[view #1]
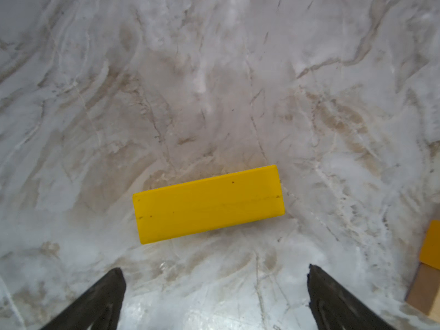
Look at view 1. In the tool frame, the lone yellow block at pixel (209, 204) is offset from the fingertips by 0.1 in left, 0.8 in up and 1.2 in forward.
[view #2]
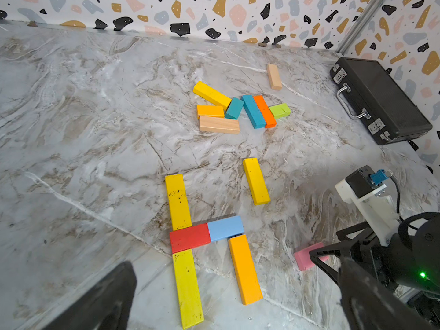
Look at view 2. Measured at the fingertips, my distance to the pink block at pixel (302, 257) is 12.2 in.
